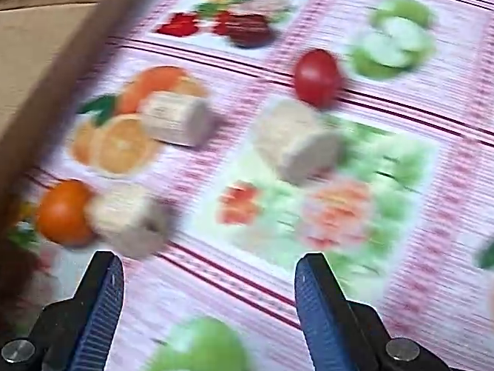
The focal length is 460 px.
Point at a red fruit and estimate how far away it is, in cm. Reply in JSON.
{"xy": [319, 79], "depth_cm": 22.7}
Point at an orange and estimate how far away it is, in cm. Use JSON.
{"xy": [64, 206], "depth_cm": 20.6}
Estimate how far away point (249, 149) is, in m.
0.235
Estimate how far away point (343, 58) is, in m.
0.262
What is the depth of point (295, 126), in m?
0.199
